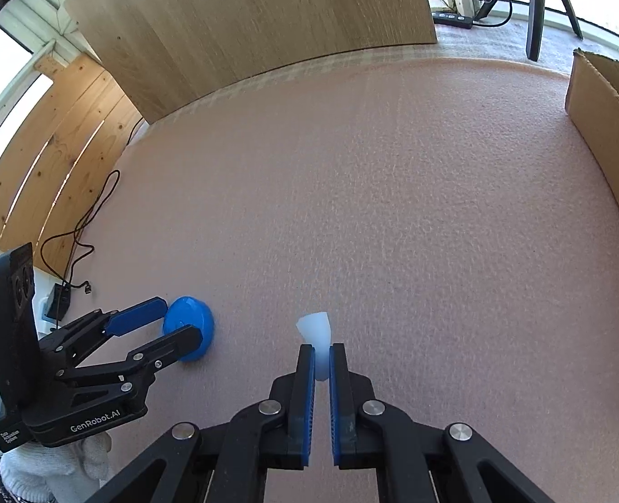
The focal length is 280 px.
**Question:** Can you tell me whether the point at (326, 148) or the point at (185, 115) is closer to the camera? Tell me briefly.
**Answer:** The nearer one is the point at (326, 148).

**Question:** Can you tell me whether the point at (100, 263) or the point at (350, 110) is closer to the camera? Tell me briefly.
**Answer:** The nearer one is the point at (350, 110).

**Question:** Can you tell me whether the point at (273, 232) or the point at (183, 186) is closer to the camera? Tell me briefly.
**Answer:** The nearer one is the point at (273, 232).

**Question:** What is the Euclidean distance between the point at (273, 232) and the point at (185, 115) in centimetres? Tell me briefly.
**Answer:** roughly 34.1 cm

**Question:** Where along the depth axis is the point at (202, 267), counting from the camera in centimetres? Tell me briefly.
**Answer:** 27.3 cm or so.

